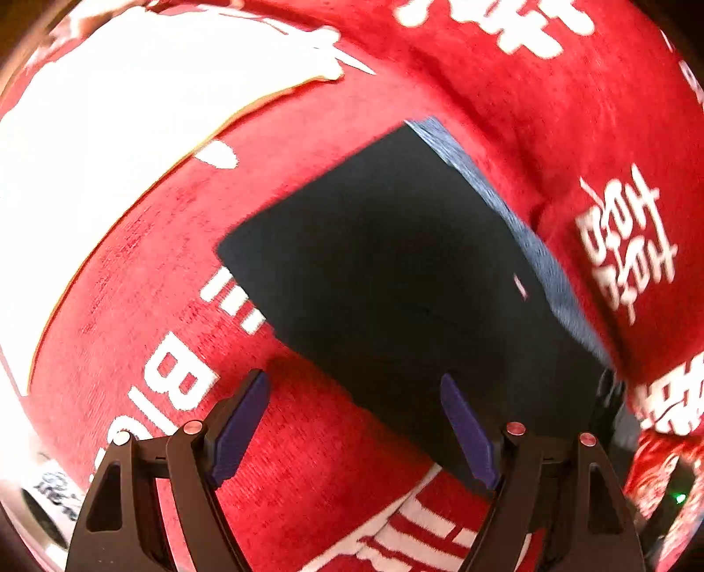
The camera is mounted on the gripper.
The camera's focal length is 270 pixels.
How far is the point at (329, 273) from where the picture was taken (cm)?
Looks like 15.0 cm.
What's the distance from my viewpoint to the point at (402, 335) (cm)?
Approximately 15.3 cm.
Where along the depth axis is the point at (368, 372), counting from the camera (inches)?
About 5.8 in.
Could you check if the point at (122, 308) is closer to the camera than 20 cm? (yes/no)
yes
